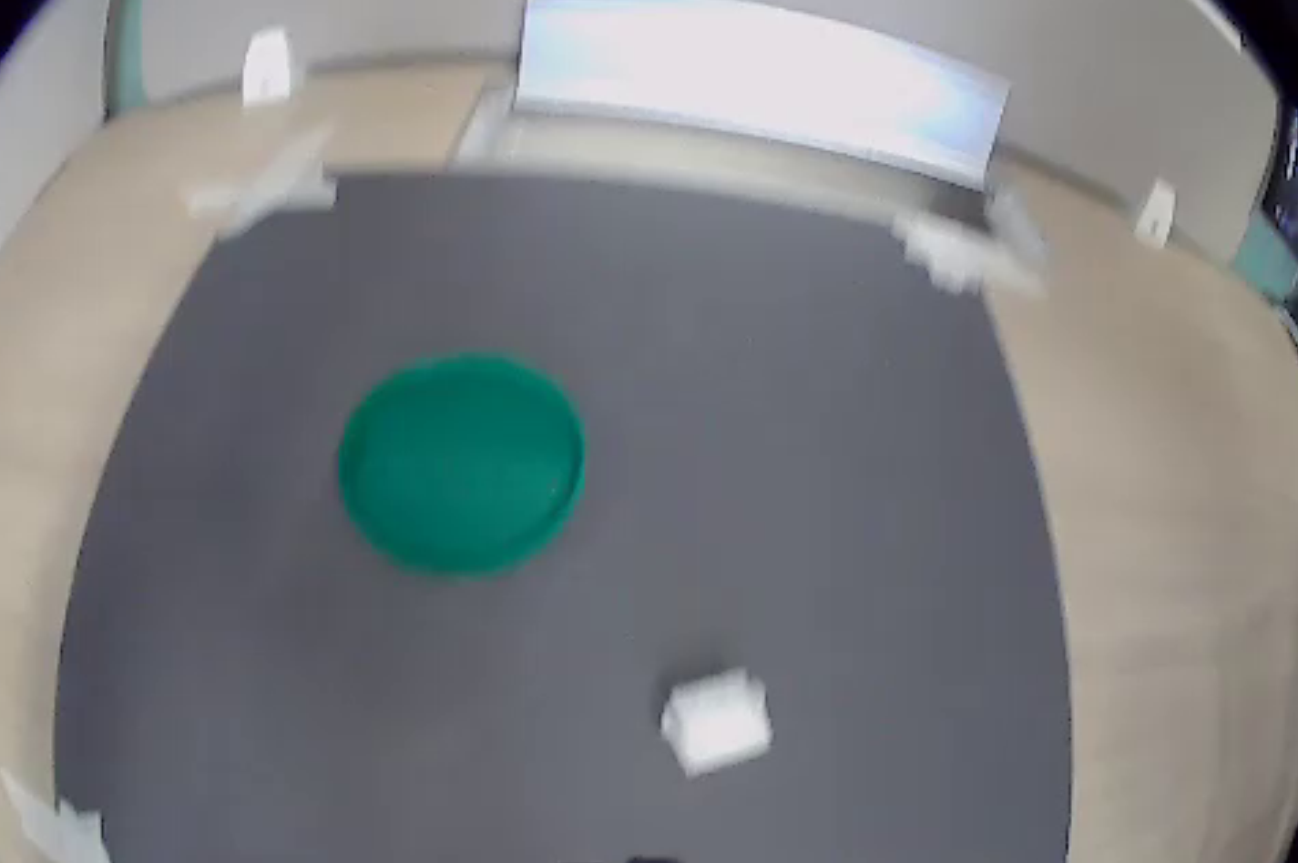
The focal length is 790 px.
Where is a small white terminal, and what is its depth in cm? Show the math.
Position in the image: (714, 722)
Edges: (665, 737), (765, 707)
Size in pixels = sqrt((765 - 665)^2 + (737 - 707)^2) = 104 px
Actual size ≈ 3.0 cm
Depth = focal length * actual size / size in pixels = 790 * 3.0 / 104 = 22.8 cm
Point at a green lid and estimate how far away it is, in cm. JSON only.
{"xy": [460, 462], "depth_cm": 25.9}
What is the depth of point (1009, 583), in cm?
26.4
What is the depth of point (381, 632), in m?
0.226
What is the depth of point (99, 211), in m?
0.328
